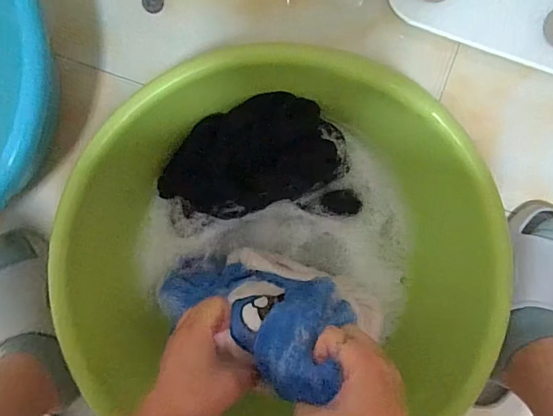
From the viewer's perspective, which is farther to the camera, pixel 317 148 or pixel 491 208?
pixel 317 148

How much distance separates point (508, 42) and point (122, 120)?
48.7 centimetres

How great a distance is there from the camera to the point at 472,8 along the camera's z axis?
561mm

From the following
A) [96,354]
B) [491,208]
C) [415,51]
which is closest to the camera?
[491,208]

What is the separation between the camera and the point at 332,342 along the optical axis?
34.2 cm

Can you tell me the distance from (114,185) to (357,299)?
0.288m

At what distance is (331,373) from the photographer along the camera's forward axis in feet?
1.079

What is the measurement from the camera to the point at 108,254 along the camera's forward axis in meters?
0.504

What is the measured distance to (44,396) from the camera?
53.4cm

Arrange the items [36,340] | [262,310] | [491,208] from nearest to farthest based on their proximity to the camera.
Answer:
[262,310] → [491,208] → [36,340]

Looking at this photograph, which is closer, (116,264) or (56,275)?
(56,275)

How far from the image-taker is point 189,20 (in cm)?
57.8

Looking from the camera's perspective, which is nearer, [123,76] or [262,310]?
[262,310]

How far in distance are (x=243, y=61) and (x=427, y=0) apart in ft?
0.903

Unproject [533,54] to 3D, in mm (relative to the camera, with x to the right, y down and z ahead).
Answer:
(331, -197, 560)

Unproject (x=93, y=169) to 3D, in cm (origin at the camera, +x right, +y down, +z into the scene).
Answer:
(-18.5, -3.8, 44.0)

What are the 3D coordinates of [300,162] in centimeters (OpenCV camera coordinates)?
(3.0, -5.6, 53.8)

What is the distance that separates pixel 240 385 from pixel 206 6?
0.465 meters

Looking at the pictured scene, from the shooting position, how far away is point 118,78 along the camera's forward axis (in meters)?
0.590

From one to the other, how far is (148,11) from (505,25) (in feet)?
1.521

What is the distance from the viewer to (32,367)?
1.711 feet

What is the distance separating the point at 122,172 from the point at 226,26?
24.2cm

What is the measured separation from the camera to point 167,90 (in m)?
0.446
